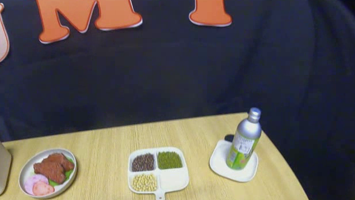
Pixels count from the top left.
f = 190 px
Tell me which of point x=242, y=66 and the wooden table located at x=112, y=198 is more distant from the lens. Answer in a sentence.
Comparing the wooden table located at x=112, y=198 and point x=242, y=66, the more distant object is point x=242, y=66.
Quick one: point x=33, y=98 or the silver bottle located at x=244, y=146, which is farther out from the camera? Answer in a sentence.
Between the silver bottle located at x=244, y=146 and point x=33, y=98, the more distant from the lens is point x=33, y=98.
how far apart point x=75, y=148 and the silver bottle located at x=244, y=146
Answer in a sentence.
The Euclidean distance from point x=75, y=148 to the silver bottle located at x=244, y=146 measures 530 millimetres.
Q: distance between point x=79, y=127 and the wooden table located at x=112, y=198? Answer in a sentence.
The distance of point x=79, y=127 from the wooden table located at x=112, y=198 is about 465 millimetres.
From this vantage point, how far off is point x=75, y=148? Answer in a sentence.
The image puts point x=75, y=148 at a depth of 549 millimetres.
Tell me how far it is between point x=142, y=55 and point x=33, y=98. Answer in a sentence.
The straight-line distance between point x=142, y=55 and point x=33, y=98 is 490 millimetres.
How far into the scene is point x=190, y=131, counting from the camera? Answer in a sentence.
In this image, the depth of point x=190, y=131 is roughly 636 millimetres.
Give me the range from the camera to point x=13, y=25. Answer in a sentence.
Looking through the camera, point x=13, y=25 is about 442 millimetres away.
